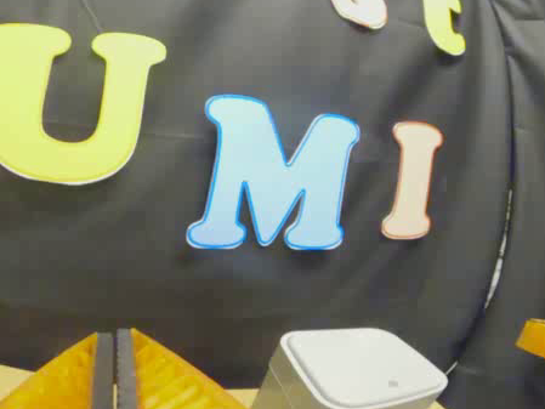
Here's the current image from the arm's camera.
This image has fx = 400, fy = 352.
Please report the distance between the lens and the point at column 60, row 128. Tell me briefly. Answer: Looks like 56.9 cm.
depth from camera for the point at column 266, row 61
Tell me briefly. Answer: Estimated at 70.3 cm.
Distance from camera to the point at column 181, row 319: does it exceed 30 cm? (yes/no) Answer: yes
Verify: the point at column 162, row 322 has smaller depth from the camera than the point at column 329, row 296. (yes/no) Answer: yes
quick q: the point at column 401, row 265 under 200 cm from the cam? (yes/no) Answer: yes
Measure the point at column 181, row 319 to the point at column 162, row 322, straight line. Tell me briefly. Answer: About 3.7 cm apart.
